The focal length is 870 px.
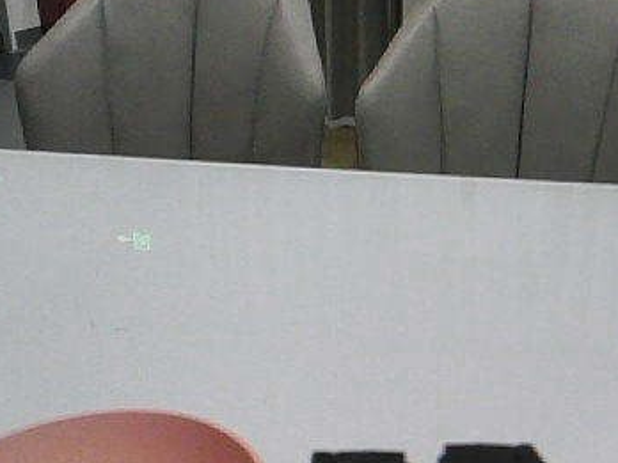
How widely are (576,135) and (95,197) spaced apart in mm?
741

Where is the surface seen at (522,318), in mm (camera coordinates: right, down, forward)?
(148, 60, 592)

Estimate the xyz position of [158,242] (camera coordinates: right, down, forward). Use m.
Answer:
(-0.123, 0.009, 0.740)

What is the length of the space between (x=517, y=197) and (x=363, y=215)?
162 mm

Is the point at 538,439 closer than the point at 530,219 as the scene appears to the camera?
Yes

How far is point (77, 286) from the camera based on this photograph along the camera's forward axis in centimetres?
65.8

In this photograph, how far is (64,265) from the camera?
698mm

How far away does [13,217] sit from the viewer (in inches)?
31.52

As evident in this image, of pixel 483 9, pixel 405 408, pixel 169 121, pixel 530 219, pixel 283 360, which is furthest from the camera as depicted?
pixel 169 121

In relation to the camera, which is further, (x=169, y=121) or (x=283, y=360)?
(x=169, y=121)

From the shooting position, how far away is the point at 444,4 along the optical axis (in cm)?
132.9

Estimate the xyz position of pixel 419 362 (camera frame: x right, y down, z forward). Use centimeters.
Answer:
(6.9, 8.2, 53.7)

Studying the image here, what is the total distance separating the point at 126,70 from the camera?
1461mm

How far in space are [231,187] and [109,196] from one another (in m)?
0.11

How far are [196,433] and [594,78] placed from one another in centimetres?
104.2

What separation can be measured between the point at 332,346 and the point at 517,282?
0.17 meters

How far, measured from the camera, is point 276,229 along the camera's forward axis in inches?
30.06

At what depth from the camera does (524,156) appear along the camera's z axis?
1325mm

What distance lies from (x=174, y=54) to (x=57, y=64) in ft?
0.59

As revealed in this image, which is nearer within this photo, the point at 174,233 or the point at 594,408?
the point at 594,408

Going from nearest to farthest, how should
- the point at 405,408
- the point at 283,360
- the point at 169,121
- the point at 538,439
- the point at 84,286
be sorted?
the point at 538,439 → the point at 405,408 → the point at 283,360 → the point at 84,286 → the point at 169,121

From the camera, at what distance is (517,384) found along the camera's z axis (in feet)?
1.67

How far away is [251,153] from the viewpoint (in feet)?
4.68
